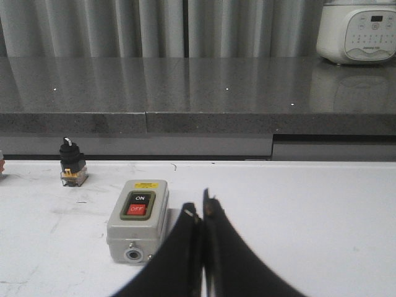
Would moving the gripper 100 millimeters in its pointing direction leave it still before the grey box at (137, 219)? yes
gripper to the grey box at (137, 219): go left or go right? left
